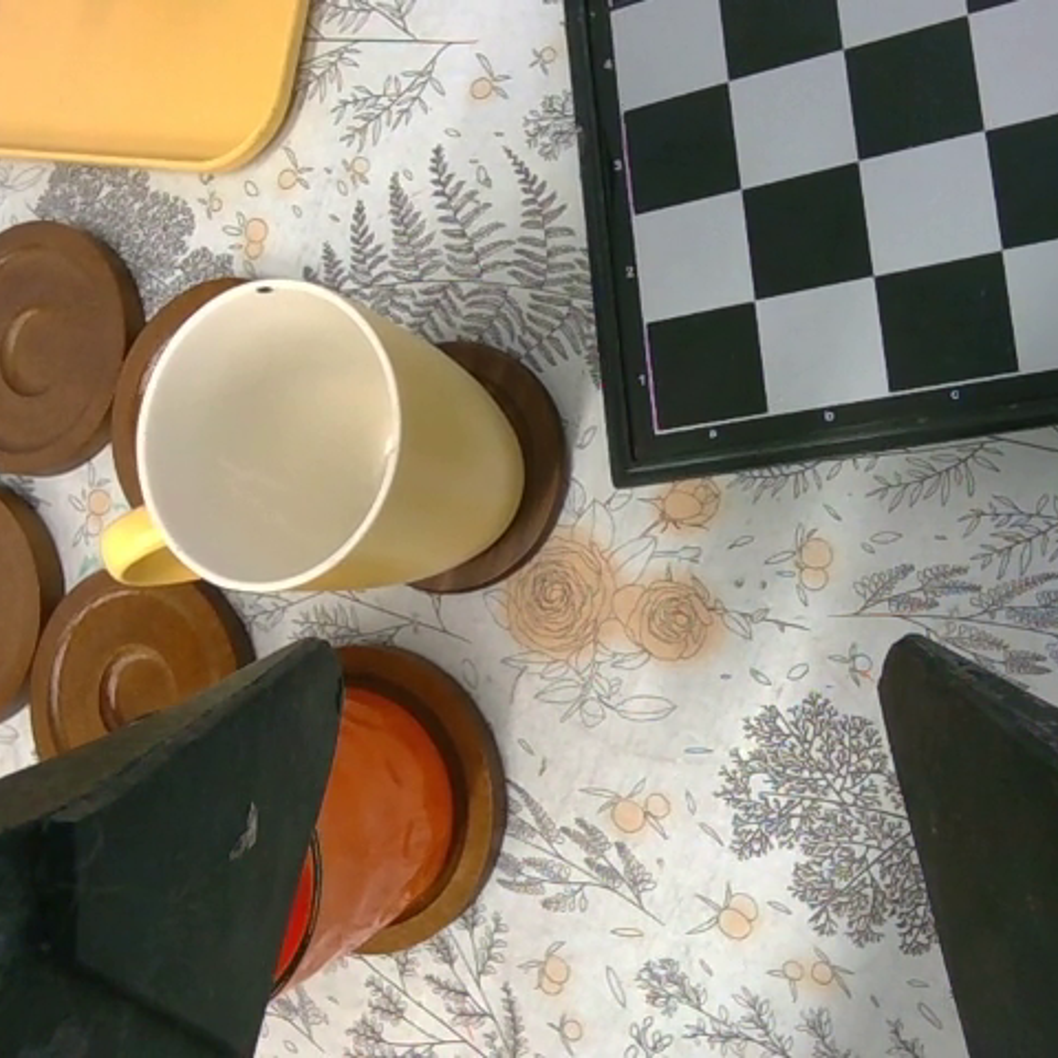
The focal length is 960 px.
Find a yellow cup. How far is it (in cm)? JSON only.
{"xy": [329, 452], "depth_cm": 28.5}
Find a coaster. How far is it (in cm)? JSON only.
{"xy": [45, 314], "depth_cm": 40.8}
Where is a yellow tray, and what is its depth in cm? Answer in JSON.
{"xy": [135, 82], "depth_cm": 40.1}
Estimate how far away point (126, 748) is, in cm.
9.7
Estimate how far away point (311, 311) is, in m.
0.246
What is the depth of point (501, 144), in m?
0.346
